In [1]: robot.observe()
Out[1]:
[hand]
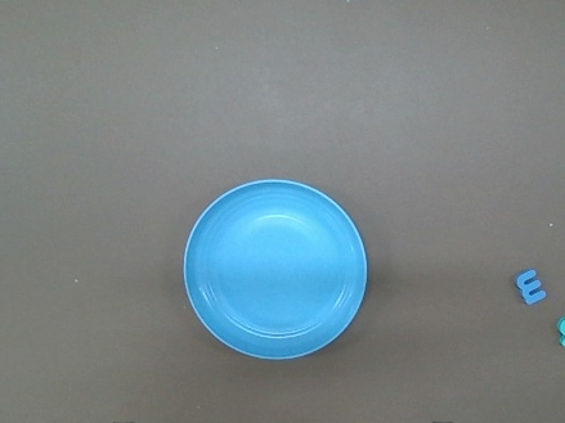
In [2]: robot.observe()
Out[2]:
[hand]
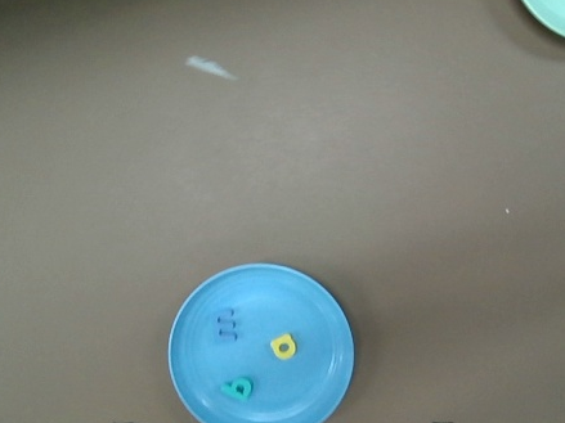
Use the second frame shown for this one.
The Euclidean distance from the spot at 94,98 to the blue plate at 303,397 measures 397 mm.
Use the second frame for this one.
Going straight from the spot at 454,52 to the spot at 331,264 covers 266 mm.
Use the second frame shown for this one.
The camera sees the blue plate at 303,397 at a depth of 542 mm.
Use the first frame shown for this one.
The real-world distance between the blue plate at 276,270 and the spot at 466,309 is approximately 222 mm.
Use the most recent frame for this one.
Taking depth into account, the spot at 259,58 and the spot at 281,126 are 76 mm apart.
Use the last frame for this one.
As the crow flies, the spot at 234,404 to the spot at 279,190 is 242 mm.
